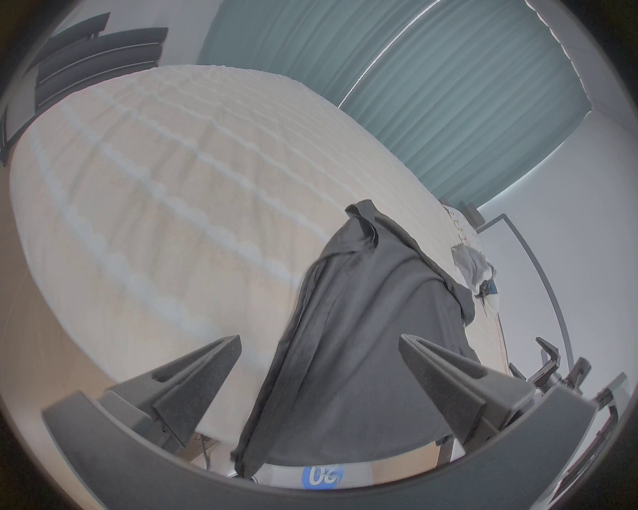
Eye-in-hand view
which is deeper the spot at <465, 190> or the spot at <208, 148>
The spot at <465, 190>

What's the spatial distance between the spot at <302, 373> and the spot at <190, 257>?
5.1 inches

Farther one, the spot at <302, 373> or the spot at <318, 244>?
The spot at <318, 244>

